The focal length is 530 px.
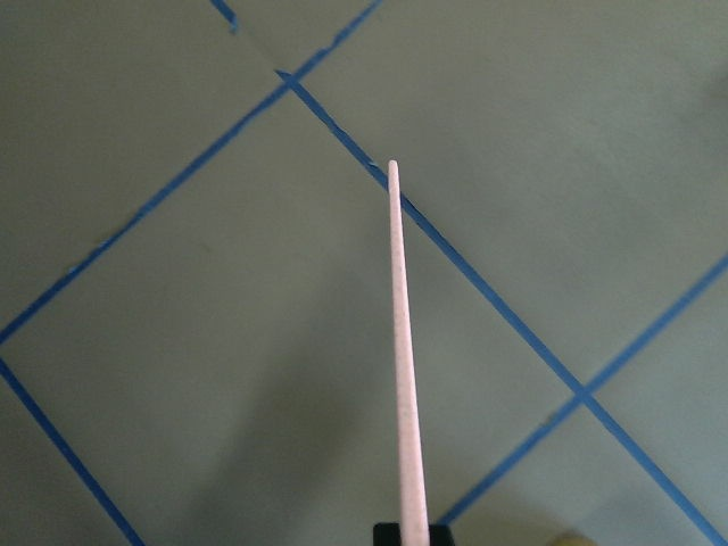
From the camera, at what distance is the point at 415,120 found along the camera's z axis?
50.8 cm

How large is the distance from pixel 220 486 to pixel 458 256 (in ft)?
1.011

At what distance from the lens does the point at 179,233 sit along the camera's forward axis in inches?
20.10

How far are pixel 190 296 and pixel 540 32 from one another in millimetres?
423

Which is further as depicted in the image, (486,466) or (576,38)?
(576,38)

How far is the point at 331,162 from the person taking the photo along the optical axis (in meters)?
0.509

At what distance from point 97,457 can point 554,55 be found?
580mm

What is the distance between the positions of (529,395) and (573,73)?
30.8 cm

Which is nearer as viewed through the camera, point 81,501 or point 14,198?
point 81,501

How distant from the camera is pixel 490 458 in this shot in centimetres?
47.6

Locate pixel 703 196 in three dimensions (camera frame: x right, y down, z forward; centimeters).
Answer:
(31.3, -7.0, 48.6)

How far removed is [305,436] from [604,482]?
272 millimetres

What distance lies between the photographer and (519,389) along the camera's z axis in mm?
480

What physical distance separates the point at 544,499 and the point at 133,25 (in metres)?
0.606

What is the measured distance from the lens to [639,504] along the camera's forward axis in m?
0.465

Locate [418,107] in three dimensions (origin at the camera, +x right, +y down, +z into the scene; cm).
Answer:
(5.1, -15.8, 50.9)

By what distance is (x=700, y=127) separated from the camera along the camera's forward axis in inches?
19.35

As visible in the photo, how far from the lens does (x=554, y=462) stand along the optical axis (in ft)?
1.551

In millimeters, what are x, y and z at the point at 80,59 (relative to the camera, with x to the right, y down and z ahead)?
(-290, -215, 534)

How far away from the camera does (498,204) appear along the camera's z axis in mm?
496
